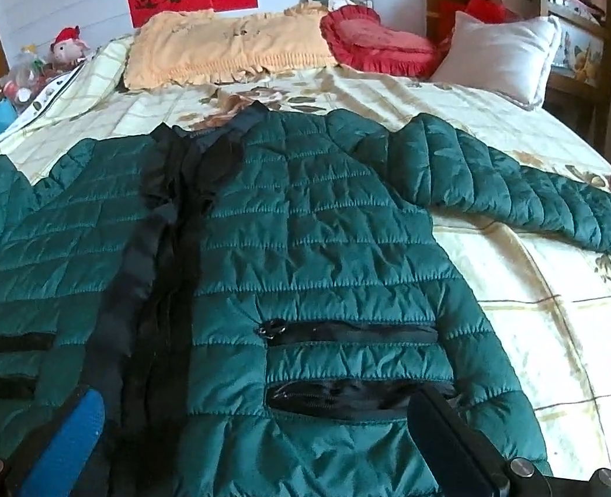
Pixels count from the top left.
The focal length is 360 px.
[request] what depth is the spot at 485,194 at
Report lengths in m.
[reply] 0.316 metres
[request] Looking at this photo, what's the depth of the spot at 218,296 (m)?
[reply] 0.236 metres
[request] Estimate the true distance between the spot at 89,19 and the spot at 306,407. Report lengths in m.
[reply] 1.568 metres
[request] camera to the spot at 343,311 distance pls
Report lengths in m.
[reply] 0.227 metres
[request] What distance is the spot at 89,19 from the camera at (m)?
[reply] 1.033 metres
